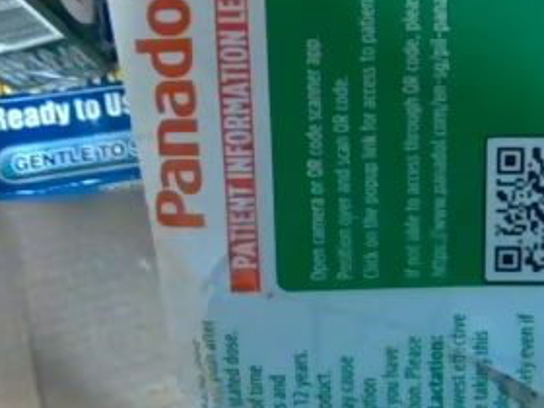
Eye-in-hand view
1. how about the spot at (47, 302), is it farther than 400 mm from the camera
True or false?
False
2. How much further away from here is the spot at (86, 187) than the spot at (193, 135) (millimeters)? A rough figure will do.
Roughly 106 mm
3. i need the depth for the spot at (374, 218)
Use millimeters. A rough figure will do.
Roughly 59 mm
